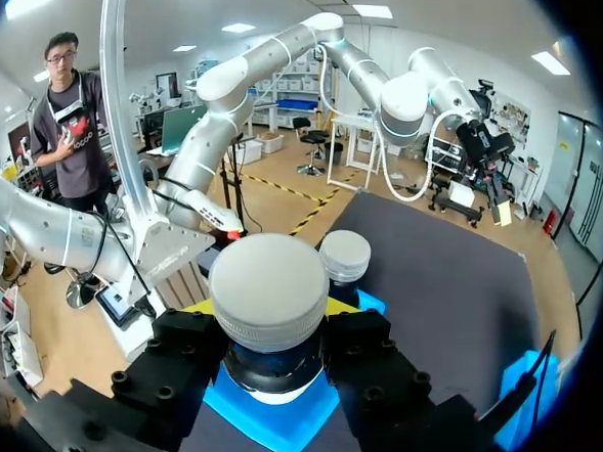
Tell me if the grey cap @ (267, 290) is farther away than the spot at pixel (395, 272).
No.
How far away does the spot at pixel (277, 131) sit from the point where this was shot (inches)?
160
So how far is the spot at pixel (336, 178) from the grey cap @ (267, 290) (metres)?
2.56
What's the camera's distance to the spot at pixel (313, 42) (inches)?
18
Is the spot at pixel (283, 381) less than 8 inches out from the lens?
Yes.
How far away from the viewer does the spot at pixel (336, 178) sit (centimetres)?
253
